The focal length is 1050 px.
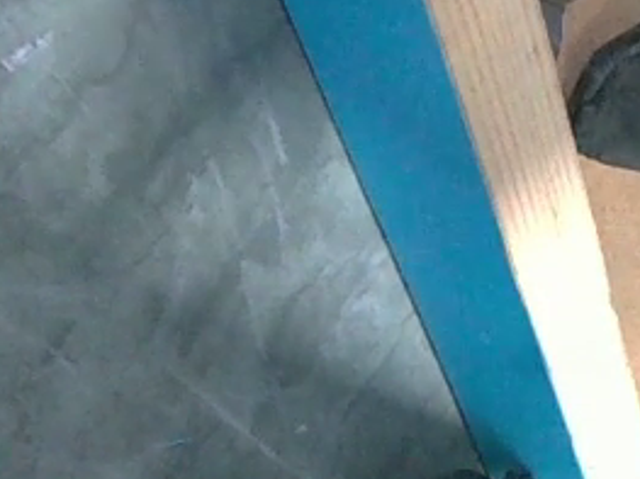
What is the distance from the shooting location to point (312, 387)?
0.123 metres

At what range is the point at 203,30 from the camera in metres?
0.104

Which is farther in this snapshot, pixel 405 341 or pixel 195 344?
pixel 405 341

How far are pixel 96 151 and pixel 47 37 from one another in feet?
0.034

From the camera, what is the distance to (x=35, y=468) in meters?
0.101

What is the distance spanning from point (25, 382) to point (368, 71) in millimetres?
43

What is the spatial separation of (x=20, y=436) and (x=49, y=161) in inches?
0.97

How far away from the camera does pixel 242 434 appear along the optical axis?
0.385ft

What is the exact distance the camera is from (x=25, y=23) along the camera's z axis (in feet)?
0.304

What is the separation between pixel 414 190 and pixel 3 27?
4.3cm

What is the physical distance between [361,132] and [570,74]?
37 millimetres

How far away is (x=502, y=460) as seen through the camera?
5.69 inches

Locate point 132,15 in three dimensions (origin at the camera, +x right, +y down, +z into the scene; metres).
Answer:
(-0.015, -0.019, 0.099)

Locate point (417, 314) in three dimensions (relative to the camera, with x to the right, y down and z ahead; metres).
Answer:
(0.012, 0.009, 0.133)

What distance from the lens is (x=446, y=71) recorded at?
0.100 m

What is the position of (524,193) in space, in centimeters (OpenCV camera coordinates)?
(2.2, -0.5, 11.1)

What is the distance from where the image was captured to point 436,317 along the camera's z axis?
12.9 centimetres

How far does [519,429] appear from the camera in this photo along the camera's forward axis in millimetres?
135

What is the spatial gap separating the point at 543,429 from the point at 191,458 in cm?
4.5
